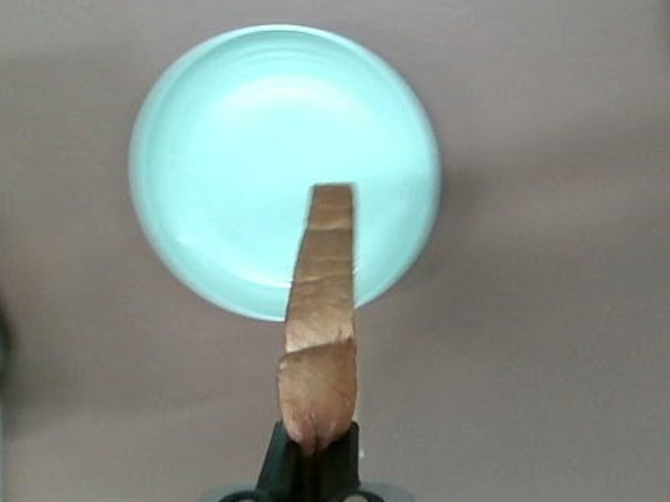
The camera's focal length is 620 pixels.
camera depth of the point at x=533, y=122 ... 40.2 centimeters
the point at x=264, y=250 depth from viewpoint ... 44.3 centimeters
depth at the point at x=285, y=79 ... 40.1 centimeters
depth reading for the point at x=510, y=274 ... 43.8 centimeters
depth to the point at x=493, y=189 ... 41.9 centimeters
distance camera to the point at x=93, y=200 ... 44.9 centimeters
